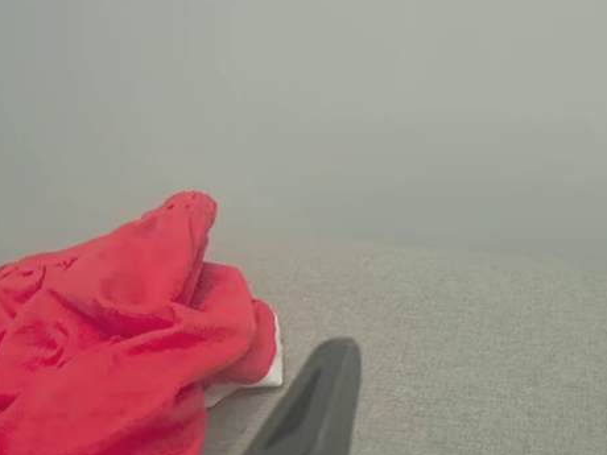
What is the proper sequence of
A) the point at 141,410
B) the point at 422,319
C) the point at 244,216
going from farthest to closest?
the point at 244,216
the point at 422,319
the point at 141,410

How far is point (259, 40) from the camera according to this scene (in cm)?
73.8

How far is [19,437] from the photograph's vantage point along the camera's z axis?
0.795 feet

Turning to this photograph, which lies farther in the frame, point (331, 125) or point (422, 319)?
point (331, 125)

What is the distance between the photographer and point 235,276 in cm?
36.2

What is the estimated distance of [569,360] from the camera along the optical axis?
11.50 inches

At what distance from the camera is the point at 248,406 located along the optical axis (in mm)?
291

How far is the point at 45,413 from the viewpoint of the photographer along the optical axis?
248 mm

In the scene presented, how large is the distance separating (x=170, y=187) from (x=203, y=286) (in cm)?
52.0

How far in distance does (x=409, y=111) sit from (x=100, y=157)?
39.0cm

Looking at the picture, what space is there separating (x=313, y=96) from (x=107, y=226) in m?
0.34

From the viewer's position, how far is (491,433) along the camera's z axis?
0.824 feet

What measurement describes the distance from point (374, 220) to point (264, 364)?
49.0 centimetres

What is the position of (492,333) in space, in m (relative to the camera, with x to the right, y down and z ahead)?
(0.096, 0.054, 0.325)

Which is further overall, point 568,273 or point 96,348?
point 568,273

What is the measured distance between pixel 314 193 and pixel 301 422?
70.5 centimetres

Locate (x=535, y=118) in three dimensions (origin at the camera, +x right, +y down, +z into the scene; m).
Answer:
(0.232, -0.116, 0.648)

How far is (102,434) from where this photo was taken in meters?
0.22

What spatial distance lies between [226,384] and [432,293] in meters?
0.14

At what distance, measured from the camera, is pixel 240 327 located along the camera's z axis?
0.29m

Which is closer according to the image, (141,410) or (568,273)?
(141,410)

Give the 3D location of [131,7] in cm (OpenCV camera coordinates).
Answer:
(-17.0, -22.6, 78.2)

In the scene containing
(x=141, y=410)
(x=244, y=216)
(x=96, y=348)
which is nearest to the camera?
(x=141, y=410)
